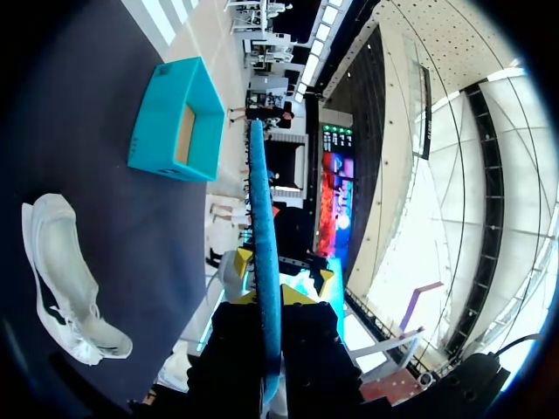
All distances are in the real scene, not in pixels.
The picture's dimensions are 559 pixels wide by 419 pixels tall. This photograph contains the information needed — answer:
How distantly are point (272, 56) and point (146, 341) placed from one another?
6854mm

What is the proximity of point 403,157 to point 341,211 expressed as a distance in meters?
3.29

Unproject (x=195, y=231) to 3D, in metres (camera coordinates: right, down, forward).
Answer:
(-0.404, 0.087, 0.844)

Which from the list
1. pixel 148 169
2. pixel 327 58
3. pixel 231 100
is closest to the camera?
pixel 148 169

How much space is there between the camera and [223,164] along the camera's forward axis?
14.085ft

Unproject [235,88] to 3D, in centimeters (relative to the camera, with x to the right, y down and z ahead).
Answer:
(-117.2, -348.9, 419.2)

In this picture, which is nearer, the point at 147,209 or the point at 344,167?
the point at 147,209

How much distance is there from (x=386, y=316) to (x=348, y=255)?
9.820ft

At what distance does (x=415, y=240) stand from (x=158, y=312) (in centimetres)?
547.2

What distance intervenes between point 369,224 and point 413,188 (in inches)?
75.39

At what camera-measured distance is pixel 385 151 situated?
500.7 centimetres

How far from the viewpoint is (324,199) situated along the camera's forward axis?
283.26 inches

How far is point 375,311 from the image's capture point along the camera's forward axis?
4.59m

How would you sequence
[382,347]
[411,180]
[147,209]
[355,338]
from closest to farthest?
1. [147,209]
2. [382,347]
3. [355,338]
4. [411,180]

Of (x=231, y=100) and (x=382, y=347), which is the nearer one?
(x=382, y=347)

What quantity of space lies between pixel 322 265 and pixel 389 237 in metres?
5.90

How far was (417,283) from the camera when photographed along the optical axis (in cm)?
349.0

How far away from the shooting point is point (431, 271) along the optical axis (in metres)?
3.15

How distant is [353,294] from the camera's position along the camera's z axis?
5402mm

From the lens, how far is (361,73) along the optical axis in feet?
18.07

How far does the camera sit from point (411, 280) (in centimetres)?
370.3

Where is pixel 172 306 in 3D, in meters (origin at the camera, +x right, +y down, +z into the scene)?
(-0.399, 0.353, 0.556)

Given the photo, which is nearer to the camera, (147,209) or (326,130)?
(147,209)
